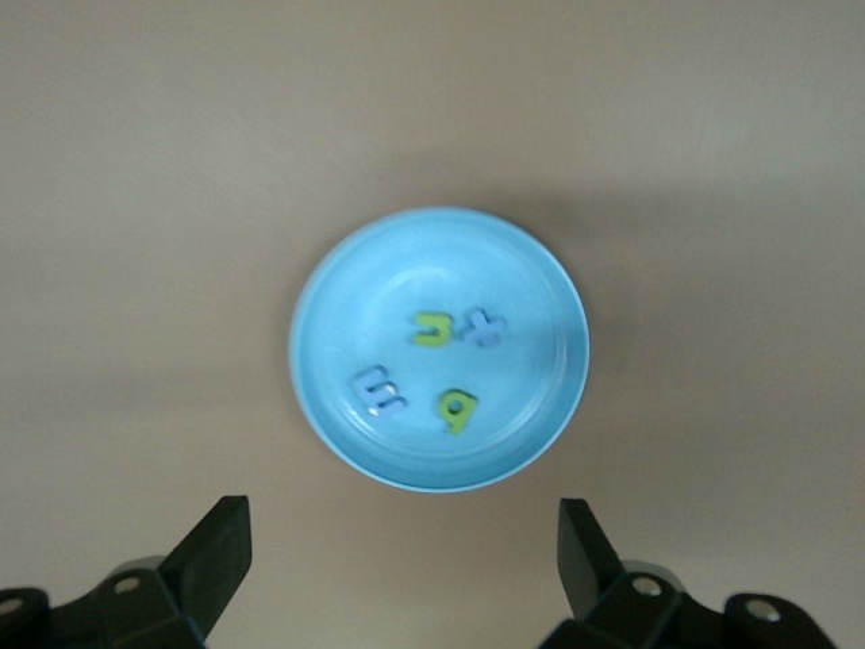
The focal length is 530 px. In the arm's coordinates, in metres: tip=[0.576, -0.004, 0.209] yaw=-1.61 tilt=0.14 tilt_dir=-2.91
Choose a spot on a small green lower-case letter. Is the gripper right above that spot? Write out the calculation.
Small green lower-case letter: pixel (457, 404)
Where the gripper would land: (410, 351)
Gap right in the picture ~ 0.034 m
Gap up in the picture ~ -0.042 m
Picture right, in the arm's axes = (cos(yaw), sin(yaw)) = (cos(-1.61), sin(-1.61)) = (-0.039, -0.999)
Picture up, in the arm's axes = (-sin(yaw), cos(yaw)) = (0.999, -0.039)
Move = gap right * picture right + gap up * picture up = 0.034 * (-0.039, -0.999) + (-0.042) * (0.999, -0.039) = (-0.043, -0.032) m
Goal = tip + move = (0.576, -0.004) + (-0.043, -0.032) = (0.533, -0.036) m
Length of the move = sqrt((-0.043)**2 + (-0.032)**2) = 0.054 m
Lined up (within 0.02 m)? 0.054 >= 0.02, so no
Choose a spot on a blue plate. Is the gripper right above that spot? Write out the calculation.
Blue plate: pixel (439, 341)
Where the gripper would land: (410, 351)
Gap right in the picture ~ 0.022 m
Gap up in the picture ~ 0.008 m
Picture right, in the arm's axes = (cos(yaw), sin(yaw)) = (cos(-1.61), sin(-1.61)) = (-0.039, -0.999)
Picture up, in the arm's axes = (-sin(yaw), cos(yaw)) = (0.999, -0.039)
Move = gap right * picture right + gap up * picture up = 0.022 * (-0.039, -0.999) + 0.008 * (0.999, -0.039) = (0.007, -0.022) m
Goal = tip + move = (0.576, -0.004) + (0.007, -0.022) = (0.583, -0.026) m
Length of the move = sqrt(0.007**2 + (-0.022)**2) = 0.023 m
Lined up (within 0.02 m)? 0.023 >= 0.02, so no
